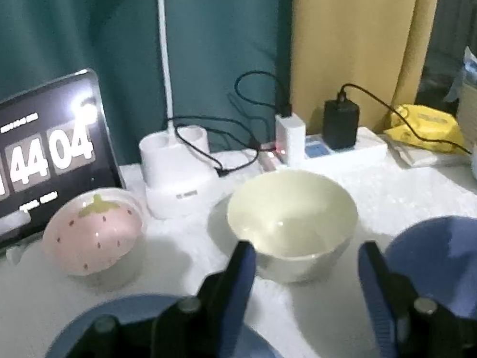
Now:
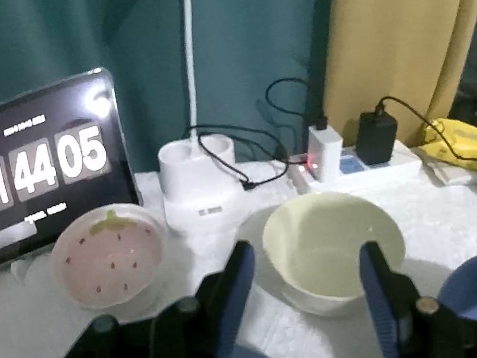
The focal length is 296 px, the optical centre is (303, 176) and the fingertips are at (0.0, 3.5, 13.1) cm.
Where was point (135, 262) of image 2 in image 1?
[118, 241]
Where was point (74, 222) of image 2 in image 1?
[63, 206]
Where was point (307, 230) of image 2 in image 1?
[273, 206]
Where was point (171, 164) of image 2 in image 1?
[150, 152]
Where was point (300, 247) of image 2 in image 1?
[266, 221]
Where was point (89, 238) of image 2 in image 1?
[78, 220]
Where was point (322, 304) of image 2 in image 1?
[286, 271]
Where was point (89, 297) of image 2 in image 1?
[77, 273]
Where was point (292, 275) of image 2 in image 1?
[258, 245]
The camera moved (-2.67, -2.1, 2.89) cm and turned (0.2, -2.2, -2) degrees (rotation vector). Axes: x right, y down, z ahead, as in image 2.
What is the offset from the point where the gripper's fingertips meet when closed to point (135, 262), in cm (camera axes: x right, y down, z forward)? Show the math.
Same point in image 1: (118, 241)
Lens distortion: too large to triangulate
Depth by eye ≈ 26.0 cm
Right of the camera ≈ -17.4 cm
Down from the camera ≈ 8.9 cm
Offset = (right, down, depth) − fingertips = (-17.4, 8.9, 26.0) − (0.0, 3.5, 13.1) = (-17.4, 5.4, 12.9) cm
Between the fingers? no
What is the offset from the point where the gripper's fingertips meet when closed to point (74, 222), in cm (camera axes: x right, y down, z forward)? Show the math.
Same point in image 1: (63, 206)
Lens distortion: too large to triangulate
Depth by eye ≈ 22.3 cm
Right of the camera ≈ -22.6 cm
Down from the camera ≈ 4.6 cm
Offset = (right, down, depth) − fingertips = (-22.6, 4.6, 22.3) − (0.0, 3.5, 13.1) = (-22.6, 1.1, 9.2) cm
Between the fingers? no
